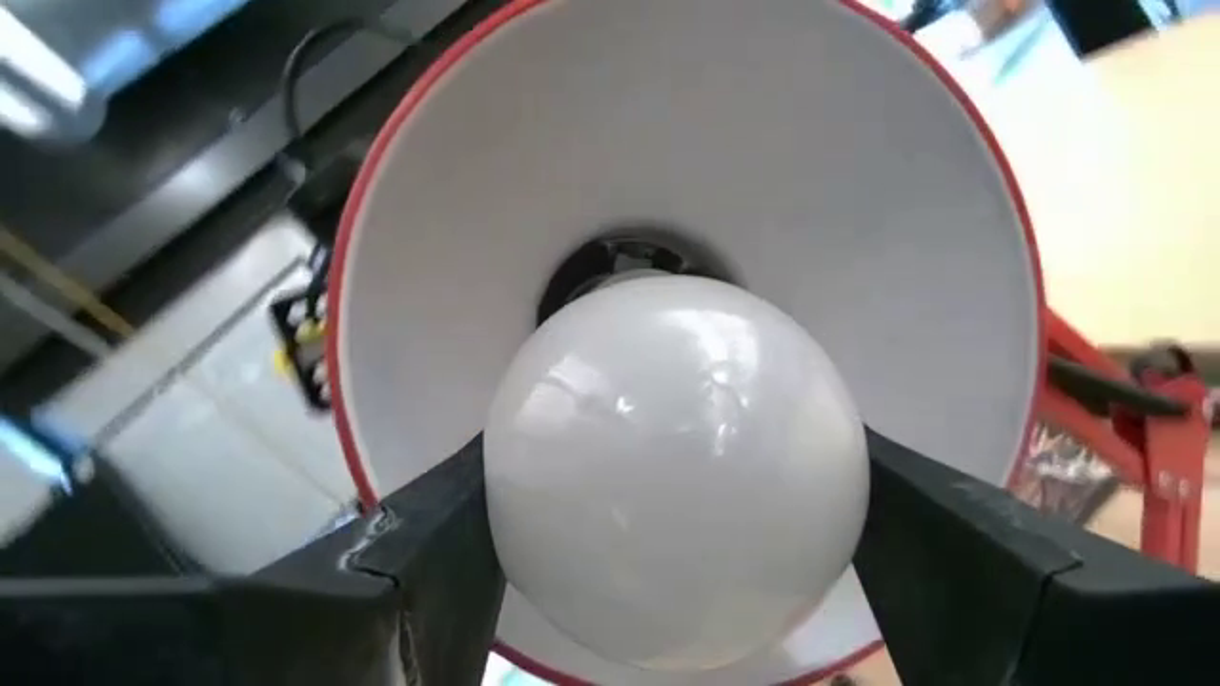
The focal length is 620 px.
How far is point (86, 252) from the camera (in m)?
2.63
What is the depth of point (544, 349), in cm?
8.9
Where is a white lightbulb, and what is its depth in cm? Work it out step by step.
Position in the image: (673, 467)
Opposite edges: (520, 351), (825, 592)
Size in the image = √((825 - 520)² + (592 - 351)²) = 389 px
Real size ≈ 5.4 cm
Distance from the camera = focal length · real size / size in the image = 620 · 5.4 / 389 = 8.6 cm
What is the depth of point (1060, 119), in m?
1.02
